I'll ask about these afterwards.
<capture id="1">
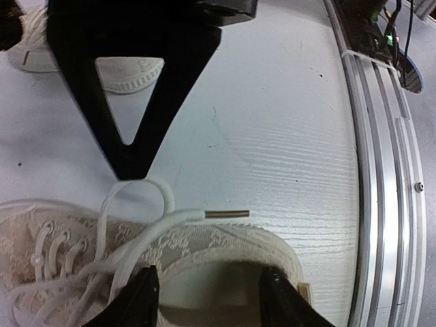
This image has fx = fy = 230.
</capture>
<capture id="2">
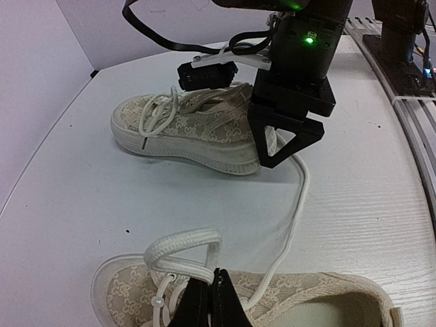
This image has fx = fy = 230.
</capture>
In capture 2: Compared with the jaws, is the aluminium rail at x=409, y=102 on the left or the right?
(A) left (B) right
B
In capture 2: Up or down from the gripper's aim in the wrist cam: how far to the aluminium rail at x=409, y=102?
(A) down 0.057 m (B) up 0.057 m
B
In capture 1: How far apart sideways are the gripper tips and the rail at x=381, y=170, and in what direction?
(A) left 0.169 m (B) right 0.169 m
B
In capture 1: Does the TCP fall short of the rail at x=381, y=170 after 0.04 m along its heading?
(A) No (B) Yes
B
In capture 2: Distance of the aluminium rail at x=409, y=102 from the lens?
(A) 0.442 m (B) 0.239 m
B
